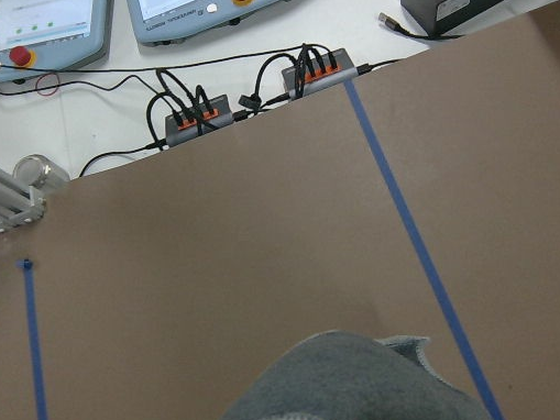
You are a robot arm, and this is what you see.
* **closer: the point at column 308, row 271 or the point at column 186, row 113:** The point at column 308, row 271.
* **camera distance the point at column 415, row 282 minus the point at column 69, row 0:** -33.1 centimeters.
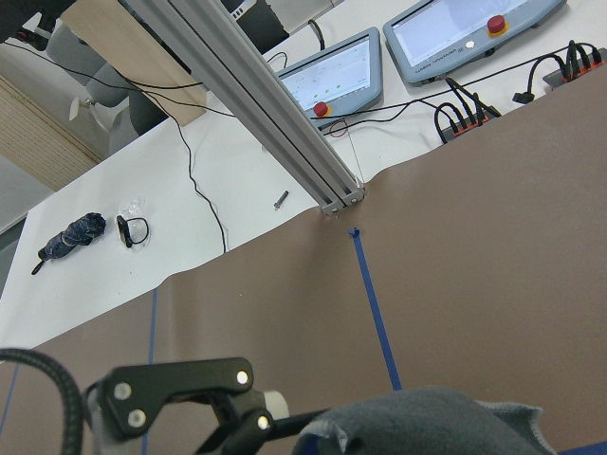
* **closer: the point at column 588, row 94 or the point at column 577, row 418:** The point at column 577, row 418.
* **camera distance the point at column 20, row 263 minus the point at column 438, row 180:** 79.3 centimeters.
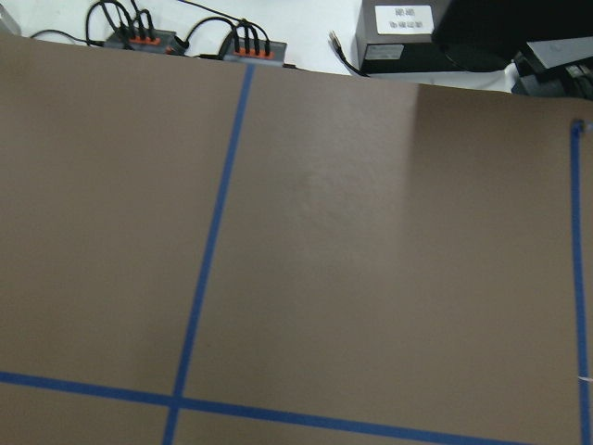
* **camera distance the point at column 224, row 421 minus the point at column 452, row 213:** -6.8 centimeters.
